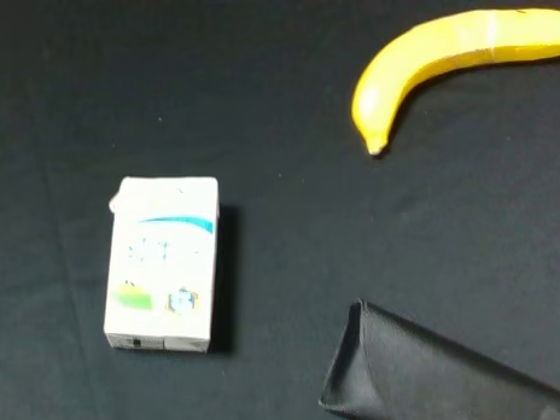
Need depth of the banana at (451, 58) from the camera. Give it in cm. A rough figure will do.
53 cm.
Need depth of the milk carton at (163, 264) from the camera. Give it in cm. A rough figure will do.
46 cm.
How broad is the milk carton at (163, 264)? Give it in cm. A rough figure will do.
7 cm.
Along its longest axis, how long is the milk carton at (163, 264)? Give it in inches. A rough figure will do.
4 in.
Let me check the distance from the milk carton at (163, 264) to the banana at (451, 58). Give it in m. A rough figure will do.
0.26 m.
